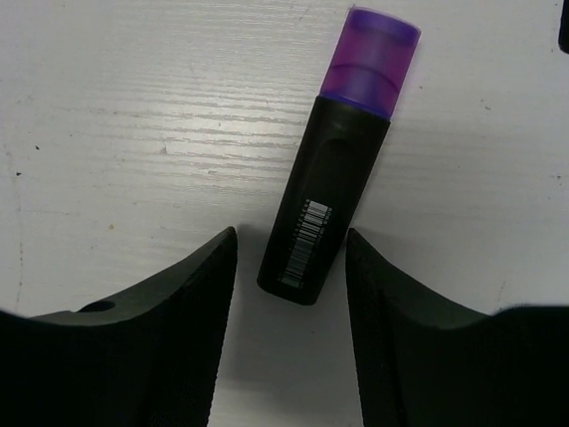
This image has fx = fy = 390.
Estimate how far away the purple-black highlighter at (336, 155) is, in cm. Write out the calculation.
True span ≈ 10.6 cm
Edges: (285, 297), (387, 16)
Apparent span = sqrt((387 - 285)^2 + (297 - 16)^2) = 299 px
Depth = focal length * true span / apparent span = 390 * 10.6 / 299 = 13.8 cm
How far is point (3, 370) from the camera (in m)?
0.040
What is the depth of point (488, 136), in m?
0.147
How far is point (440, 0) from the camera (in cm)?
14.3
